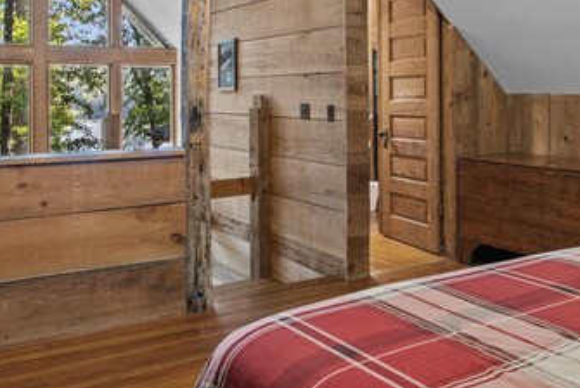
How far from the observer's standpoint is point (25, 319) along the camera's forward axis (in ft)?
9.47

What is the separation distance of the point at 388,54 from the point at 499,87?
3.21 ft

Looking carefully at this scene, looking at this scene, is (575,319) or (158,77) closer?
(575,319)

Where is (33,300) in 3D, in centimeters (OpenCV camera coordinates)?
(-111, 46, 290)

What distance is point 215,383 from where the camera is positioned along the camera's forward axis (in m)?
1.11

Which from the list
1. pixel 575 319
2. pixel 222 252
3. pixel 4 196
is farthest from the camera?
pixel 222 252

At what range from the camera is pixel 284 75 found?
4.33 m

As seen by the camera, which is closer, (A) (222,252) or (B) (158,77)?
(A) (222,252)

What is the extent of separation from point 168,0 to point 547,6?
13.4 ft

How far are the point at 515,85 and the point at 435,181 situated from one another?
2.70 feet

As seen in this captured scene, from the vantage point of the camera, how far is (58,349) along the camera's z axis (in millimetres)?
2816

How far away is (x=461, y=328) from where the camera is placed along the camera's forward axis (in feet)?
3.62

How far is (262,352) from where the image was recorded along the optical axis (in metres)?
1.07

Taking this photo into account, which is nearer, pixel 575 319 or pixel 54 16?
pixel 575 319

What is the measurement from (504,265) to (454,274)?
0.14 meters

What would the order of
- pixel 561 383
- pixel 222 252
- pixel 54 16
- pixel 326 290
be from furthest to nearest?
1. pixel 54 16
2. pixel 222 252
3. pixel 326 290
4. pixel 561 383

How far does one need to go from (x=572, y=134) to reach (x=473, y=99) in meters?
0.66

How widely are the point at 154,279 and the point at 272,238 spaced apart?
1522 mm

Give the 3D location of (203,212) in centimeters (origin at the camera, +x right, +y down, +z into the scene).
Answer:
(-42, 9, 328)

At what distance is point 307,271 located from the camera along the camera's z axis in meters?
4.29

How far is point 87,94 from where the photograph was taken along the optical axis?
24.4 feet

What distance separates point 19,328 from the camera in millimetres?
2878

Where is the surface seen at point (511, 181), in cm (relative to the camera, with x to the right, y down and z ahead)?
(121, -7, 371)
